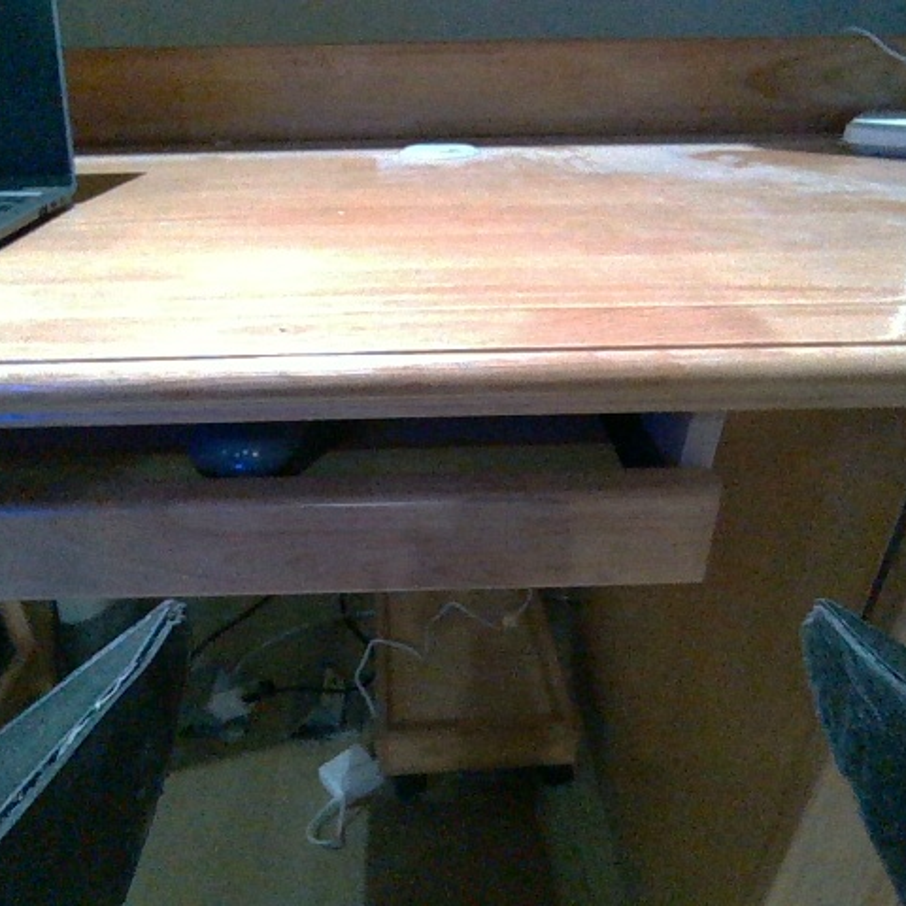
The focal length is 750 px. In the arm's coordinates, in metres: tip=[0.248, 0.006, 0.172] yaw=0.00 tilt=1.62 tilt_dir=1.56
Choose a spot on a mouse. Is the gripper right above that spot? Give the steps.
Mouse: at (250, 450)
Where the gripper would land: (486, 802)
Error right in the picture ≈ -0.082 m
Error up in the picture ≈ 0.191 m
Picture right, in the arm's axes = (cos(yaw), sin(yaw)) = (cos(0.00), sin(0.00)) = (1.000, 0.000)
Picture up, in the arm's axes = (-sin(yaw), cos(yaw)) = (0.000, 1.000)
Move = error right · picture right + error up · picture up = -0.082 · (1.000, 0.000) + 0.191 · (0.000, 1.000) = (-0.082, 0.191) m
Goal = tip + move = (0.248, 0.006) + (-0.082, 0.191) = (0.166, 0.197) m
Length of the move = √((-0.082)² + 0.191²) = 0.208 m
Lined up (within 0.02 m)? 0.208 ≥ 0.02, so no
